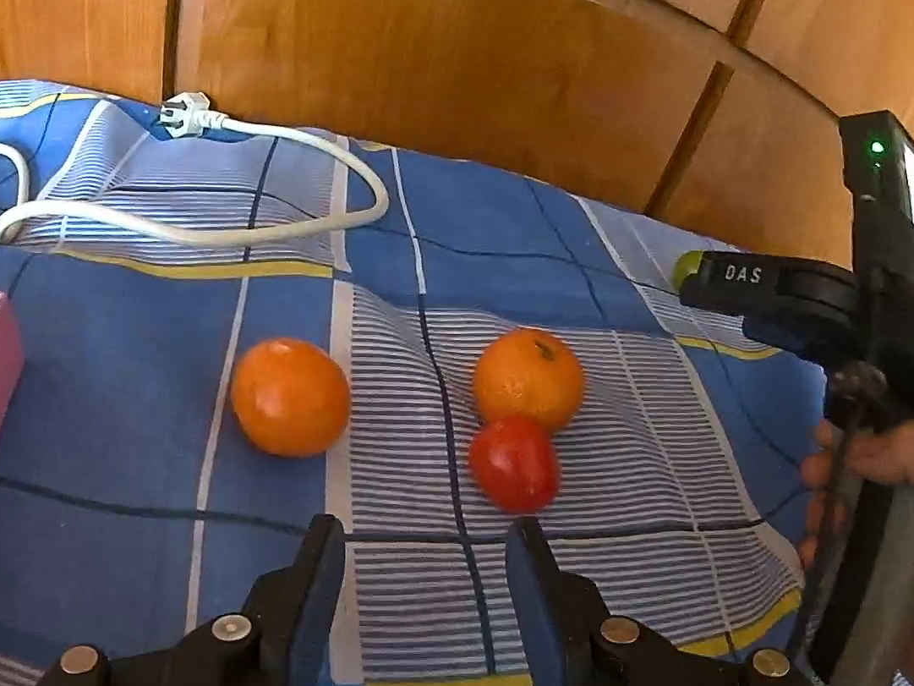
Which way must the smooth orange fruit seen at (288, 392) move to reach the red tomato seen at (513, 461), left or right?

Right.

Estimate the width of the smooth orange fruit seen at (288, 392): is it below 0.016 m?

No.

